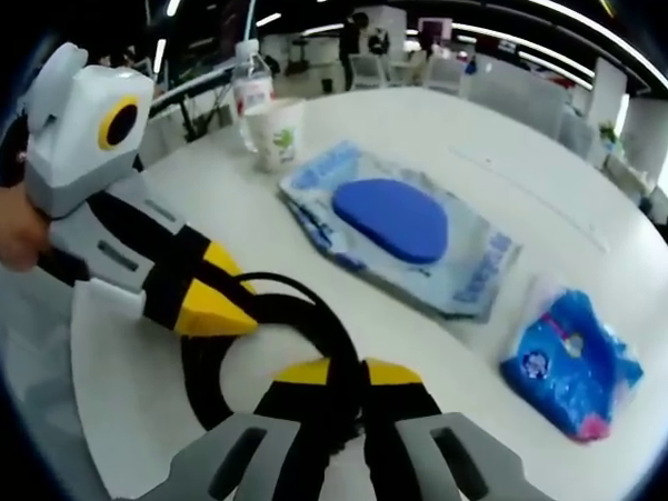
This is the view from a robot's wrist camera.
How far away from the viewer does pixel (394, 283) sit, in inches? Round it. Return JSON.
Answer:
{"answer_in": 6}
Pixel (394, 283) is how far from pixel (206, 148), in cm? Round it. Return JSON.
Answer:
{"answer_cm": 43}
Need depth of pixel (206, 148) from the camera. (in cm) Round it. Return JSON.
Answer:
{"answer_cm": 38}
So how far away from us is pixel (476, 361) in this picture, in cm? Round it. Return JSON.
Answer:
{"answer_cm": 11}
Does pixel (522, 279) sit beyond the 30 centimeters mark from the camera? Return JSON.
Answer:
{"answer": false}
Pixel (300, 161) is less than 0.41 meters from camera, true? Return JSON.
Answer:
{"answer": true}
